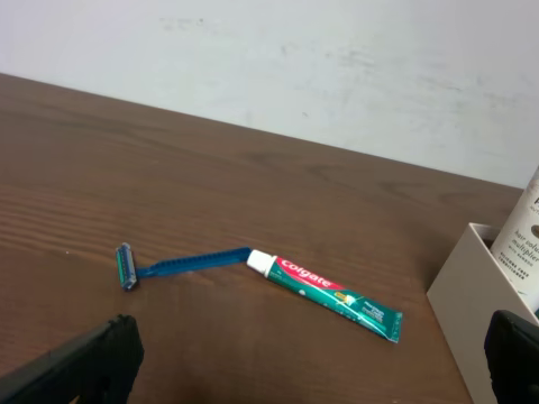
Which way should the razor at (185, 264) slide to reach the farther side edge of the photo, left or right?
right
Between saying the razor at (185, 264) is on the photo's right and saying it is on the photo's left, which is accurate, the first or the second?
the second
